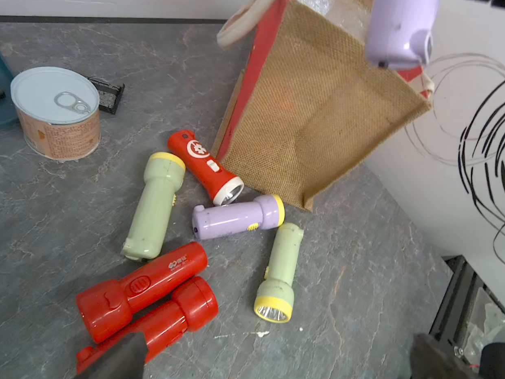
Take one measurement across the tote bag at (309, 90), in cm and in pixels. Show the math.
True size ≈ 22.7 cm
Opposite edges: (239, 9), (366, 157)
Apparent size = √((366 - 239)² + (157 - 9)²) = 195 px
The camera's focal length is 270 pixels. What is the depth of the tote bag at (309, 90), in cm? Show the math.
Distance = focal length × true size / apparent size = 270 × 22.7 / 195 = 31.4 cm
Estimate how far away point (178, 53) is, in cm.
50.2
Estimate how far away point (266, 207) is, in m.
0.373
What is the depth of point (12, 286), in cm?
24.9
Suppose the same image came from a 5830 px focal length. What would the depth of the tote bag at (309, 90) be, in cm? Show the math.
Distance = focal length × true size / apparent size = 5830 × 22.7 / 195 = 678.7 cm
